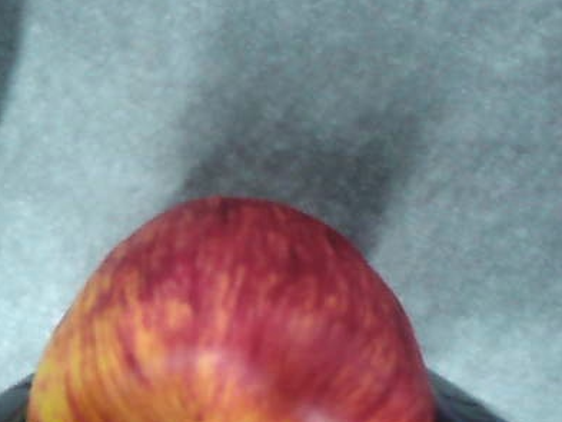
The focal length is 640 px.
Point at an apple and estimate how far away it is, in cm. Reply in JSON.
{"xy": [232, 391], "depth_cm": 8.7}
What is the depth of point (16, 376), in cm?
17.2
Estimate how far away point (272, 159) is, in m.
0.15
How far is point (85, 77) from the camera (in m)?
0.15
